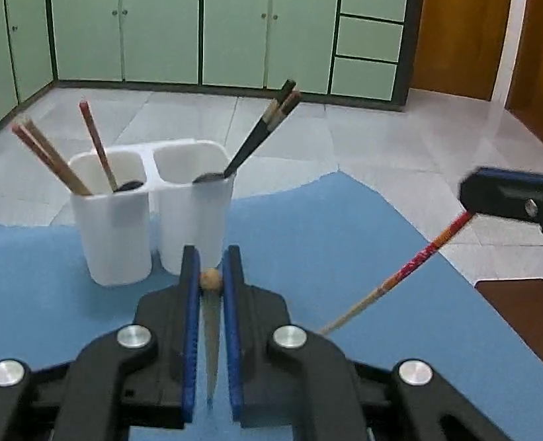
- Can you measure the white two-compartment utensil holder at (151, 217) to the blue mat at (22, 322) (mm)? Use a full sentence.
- From the white two-compartment utensil holder at (151, 217) to the blue mat at (22, 322) it is 167 mm.
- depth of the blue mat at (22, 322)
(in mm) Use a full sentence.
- The depth at the blue mat at (22, 322) is 328 mm.
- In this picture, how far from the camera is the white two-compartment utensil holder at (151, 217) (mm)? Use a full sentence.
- From the look of it, the white two-compartment utensil holder at (151, 217) is 362 mm from the camera.
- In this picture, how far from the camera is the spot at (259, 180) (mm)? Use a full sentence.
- In this image, the depth of the spot at (259, 180) is roughly 1531 mm.
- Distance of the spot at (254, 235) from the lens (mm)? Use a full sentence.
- The range from the camera to the spot at (254, 235) is 479 mm.
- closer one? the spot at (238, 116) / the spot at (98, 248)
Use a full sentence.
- When the spot at (238, 116) and the spot at (98, 248) are compared by distance to the camera, the closer is the spot at (98, 248).
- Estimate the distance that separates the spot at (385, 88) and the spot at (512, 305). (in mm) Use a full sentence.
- Measured point to point, the spot at (385, 88) and the spot at (512, 305) are 1679 mm apart.
